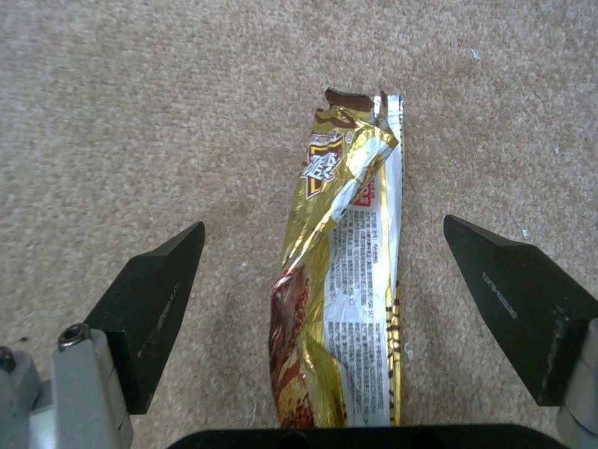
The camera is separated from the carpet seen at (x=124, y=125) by 17 centimeters.
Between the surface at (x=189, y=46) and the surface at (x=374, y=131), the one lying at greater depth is the surface at (x=189, y=46).
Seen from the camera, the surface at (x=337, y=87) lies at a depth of 18 centimeters.
